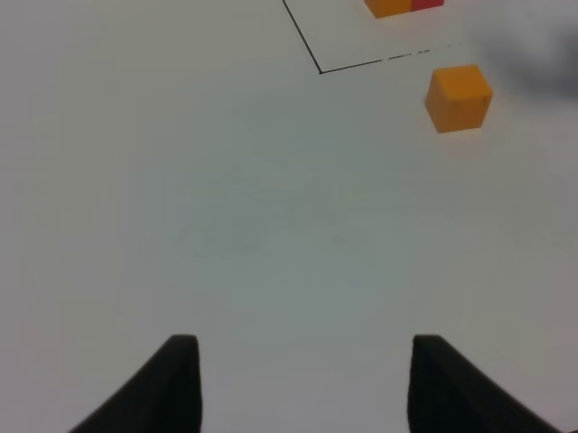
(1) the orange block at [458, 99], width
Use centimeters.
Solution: Around 5.7 centimeters.
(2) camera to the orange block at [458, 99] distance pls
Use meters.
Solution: Around 0.434 meters.
